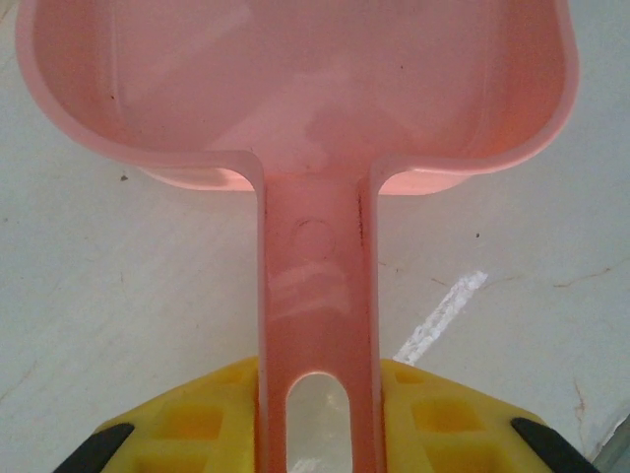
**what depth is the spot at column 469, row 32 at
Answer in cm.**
13 centimeters.

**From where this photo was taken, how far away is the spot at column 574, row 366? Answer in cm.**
13 centimeters.

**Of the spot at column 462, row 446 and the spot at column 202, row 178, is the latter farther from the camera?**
Yep.

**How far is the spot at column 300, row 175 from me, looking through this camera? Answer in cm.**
12 centimeters.

